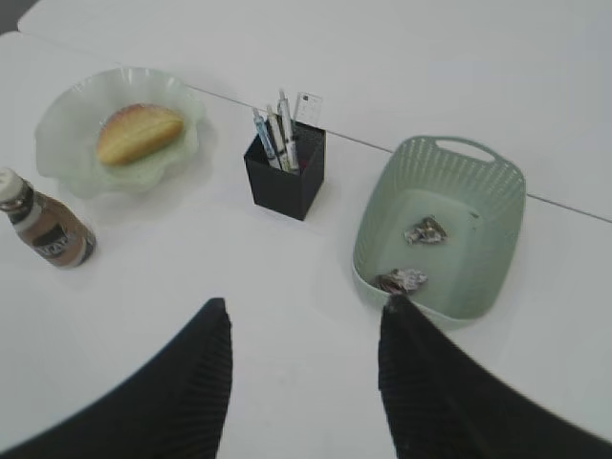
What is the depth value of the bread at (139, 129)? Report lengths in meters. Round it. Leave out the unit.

0.61

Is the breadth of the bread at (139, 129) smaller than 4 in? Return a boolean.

True

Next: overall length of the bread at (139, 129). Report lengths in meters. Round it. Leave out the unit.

0.11

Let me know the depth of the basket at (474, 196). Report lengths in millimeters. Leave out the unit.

590

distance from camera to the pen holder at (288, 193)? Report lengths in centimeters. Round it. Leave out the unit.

55

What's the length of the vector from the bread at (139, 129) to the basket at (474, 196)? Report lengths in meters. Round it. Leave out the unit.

0.44

